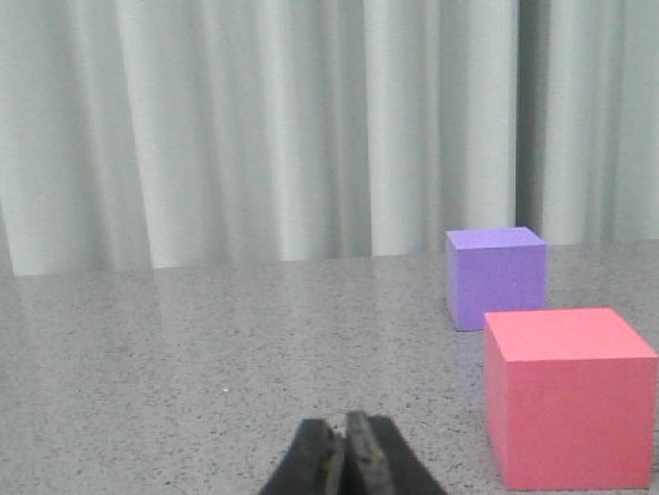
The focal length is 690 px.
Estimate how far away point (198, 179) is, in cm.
71.8
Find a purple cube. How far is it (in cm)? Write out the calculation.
Position in the image: (496, 276)
Edges: (448, 279), (545, 279)
Size in pixels = 545 − 448 = 97 px
Actual size ≈ 6.6 cm
Distance = focal length × actual size ÷ size in pixels = 690 × 6.6 ÷ 97 = 46.9 cm
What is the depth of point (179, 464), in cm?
33.4
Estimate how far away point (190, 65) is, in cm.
68.7
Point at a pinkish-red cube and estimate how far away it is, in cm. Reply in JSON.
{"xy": [571, 398], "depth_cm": 28.1}
